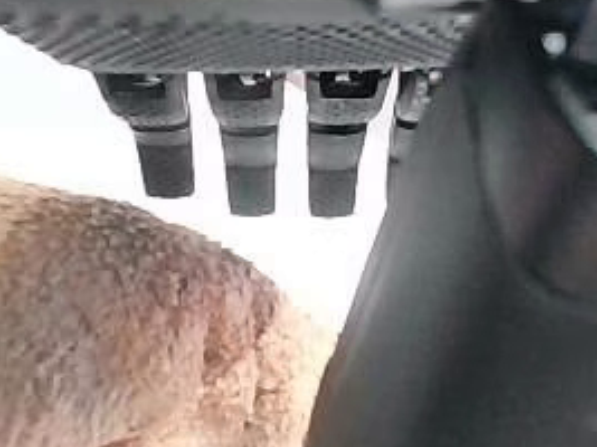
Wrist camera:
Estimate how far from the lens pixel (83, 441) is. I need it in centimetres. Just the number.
10.1
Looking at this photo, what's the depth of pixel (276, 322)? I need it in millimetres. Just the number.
138
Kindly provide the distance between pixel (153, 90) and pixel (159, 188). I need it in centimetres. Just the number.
4.4
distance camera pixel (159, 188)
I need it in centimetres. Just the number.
17.1
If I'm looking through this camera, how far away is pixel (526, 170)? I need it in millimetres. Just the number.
49
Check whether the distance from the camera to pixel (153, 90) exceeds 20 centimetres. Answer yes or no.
No
